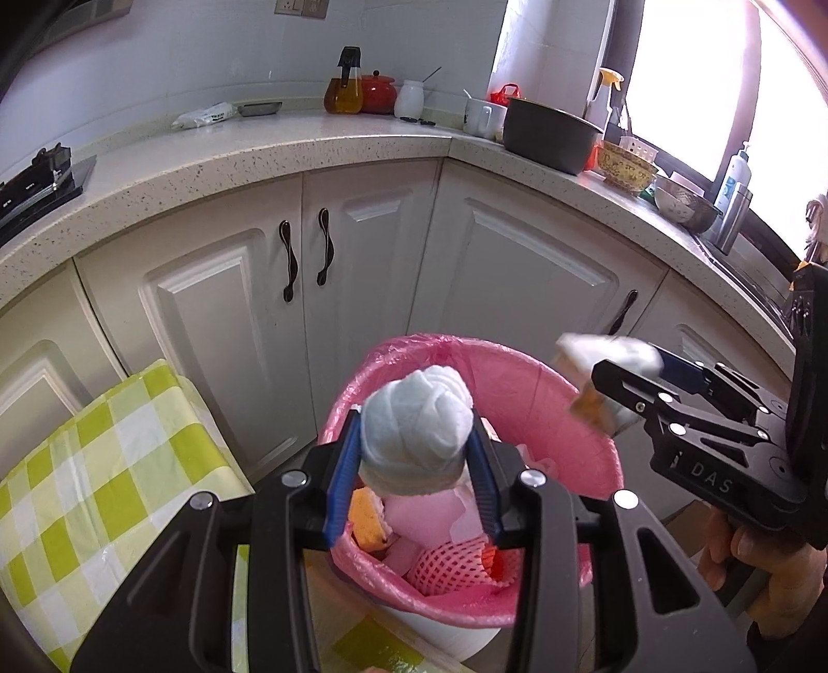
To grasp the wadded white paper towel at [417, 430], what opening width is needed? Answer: 0.039 metres
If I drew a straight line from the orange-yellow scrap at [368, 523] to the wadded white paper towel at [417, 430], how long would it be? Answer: 0.174 metres
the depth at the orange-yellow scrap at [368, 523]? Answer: 0.227 metres
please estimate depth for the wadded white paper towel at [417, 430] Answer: 0.105 metres
